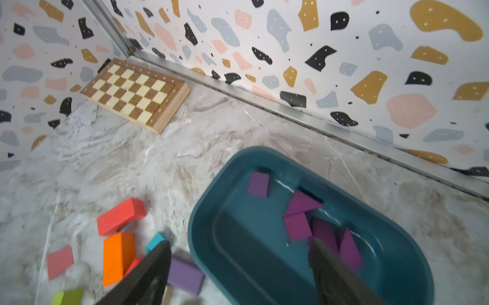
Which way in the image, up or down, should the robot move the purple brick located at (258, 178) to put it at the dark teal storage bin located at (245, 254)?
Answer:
down
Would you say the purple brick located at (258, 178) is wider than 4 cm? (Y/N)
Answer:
N
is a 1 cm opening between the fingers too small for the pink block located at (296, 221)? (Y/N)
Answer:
Y
